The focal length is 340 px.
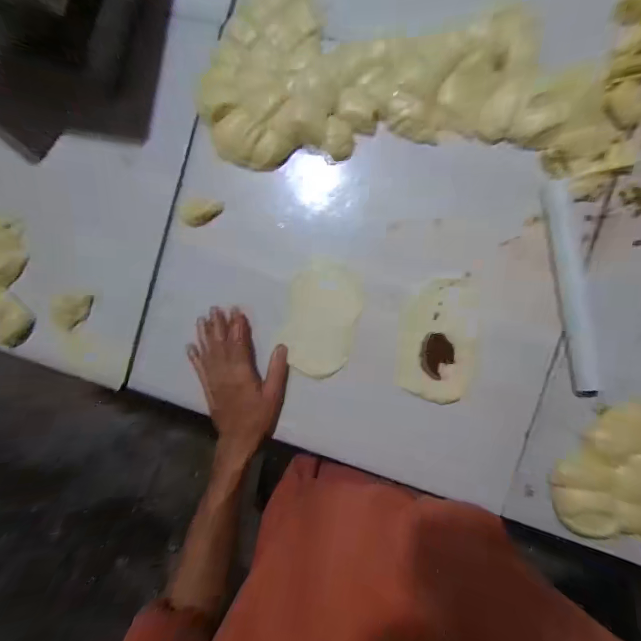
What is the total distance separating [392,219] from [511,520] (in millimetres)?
389

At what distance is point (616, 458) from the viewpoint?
1.246 feet

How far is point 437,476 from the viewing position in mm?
430

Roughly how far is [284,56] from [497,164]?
0.936 ft

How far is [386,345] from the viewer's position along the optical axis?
17.79 inches

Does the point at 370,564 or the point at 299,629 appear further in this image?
the point at 370,564

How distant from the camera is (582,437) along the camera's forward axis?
38.9 cm

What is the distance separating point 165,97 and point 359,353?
1.458ft

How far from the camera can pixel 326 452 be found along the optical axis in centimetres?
43.2

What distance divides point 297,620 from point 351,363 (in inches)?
11.03

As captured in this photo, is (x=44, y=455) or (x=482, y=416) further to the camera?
(x=482, y=416)

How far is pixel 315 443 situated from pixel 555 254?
36.1cm

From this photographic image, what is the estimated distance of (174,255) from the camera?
1.487 feet

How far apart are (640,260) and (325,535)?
47.7 centimetres

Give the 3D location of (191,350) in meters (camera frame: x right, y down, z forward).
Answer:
(-0.164, 0.038, 0.433)

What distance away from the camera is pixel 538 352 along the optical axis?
1.318ft

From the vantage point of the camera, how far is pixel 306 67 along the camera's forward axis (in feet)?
1.337

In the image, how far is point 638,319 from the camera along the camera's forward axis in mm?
381

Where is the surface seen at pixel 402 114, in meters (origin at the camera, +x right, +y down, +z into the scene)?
(0.096, -0.242, 0.401)

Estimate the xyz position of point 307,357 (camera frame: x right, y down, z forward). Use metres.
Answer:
(-0.017, 0.047, 0.437)

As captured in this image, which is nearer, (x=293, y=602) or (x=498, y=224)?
(x=293, y=602)
